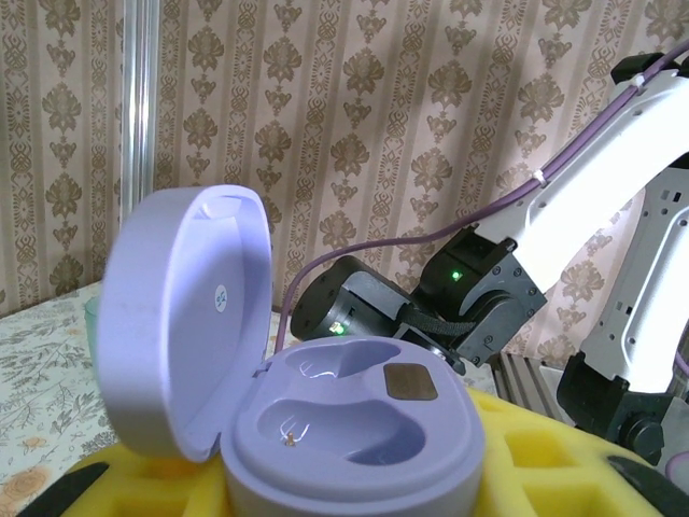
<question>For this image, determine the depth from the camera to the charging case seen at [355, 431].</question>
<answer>It's about 6.6 cm away.</answer>
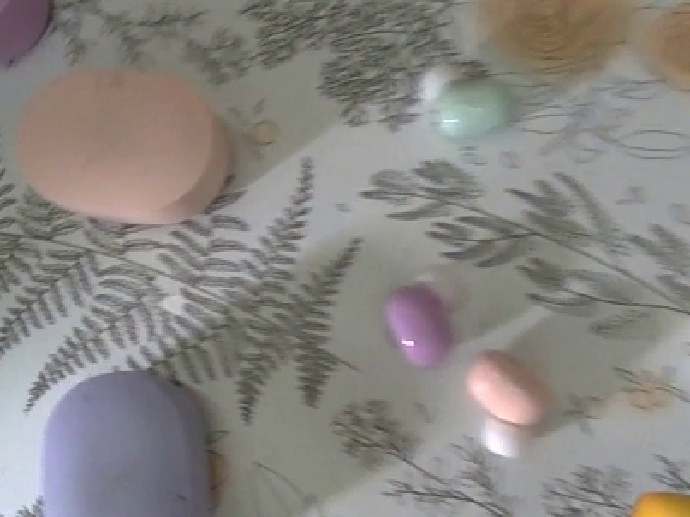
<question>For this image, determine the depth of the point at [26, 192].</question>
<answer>It's about 20.5 cm away.</answer>
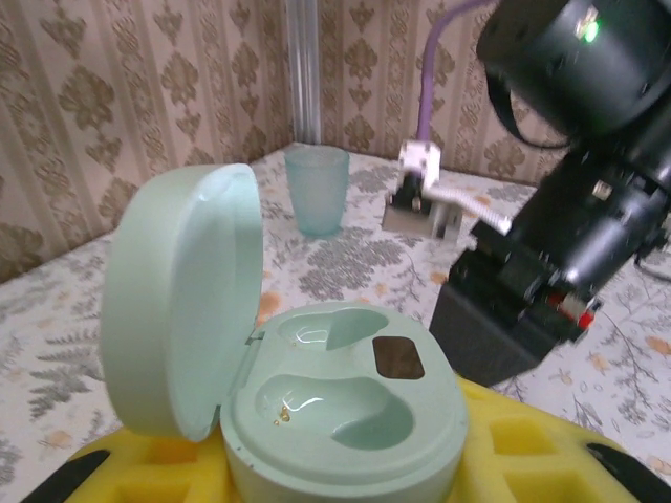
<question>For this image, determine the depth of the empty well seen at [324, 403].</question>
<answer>It's about 6.8 cm away.</answer>
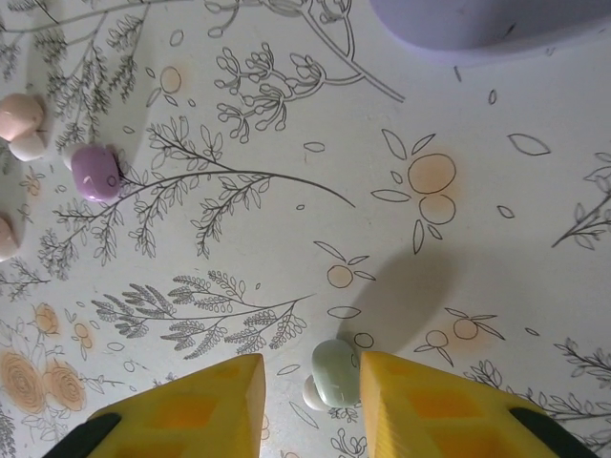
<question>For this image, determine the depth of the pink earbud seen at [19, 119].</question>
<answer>It's about 14.9 cm away.</answer>
